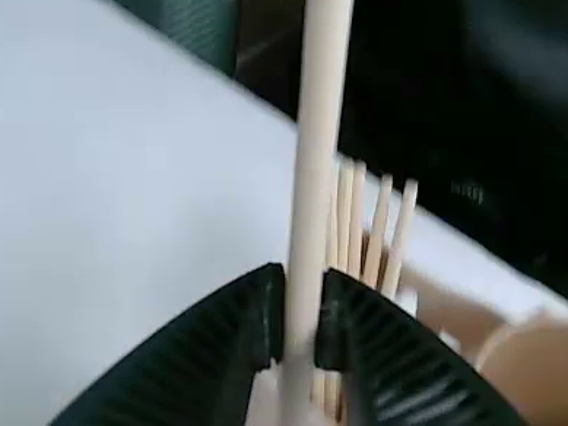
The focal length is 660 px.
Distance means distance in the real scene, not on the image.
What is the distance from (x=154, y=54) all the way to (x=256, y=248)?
0.681ft

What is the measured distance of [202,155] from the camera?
1.614ft

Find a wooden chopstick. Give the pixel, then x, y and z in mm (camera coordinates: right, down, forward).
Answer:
(324, 60), at (7, -25, 105)

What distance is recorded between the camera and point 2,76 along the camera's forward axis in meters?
0.511

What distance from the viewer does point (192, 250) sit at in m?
0.440

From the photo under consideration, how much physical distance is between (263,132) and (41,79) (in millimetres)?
173

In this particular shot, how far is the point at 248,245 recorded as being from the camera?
1.470ft

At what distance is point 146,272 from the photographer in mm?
424

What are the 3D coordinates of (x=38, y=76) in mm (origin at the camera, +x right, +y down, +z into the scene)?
(-187, -105, 516)

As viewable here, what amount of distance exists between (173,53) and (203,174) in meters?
0.135

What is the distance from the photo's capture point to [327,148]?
0.114 metres

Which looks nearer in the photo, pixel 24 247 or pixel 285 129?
pixel 24 247

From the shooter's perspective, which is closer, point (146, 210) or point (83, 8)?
point (146, 210)

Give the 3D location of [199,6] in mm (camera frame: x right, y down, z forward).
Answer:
(-146, -357, 1142)

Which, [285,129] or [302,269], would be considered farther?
[285,129]

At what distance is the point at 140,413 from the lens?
0.093 meters

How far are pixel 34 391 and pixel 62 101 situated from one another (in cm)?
22.8

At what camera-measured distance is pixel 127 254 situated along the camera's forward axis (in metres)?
0.430
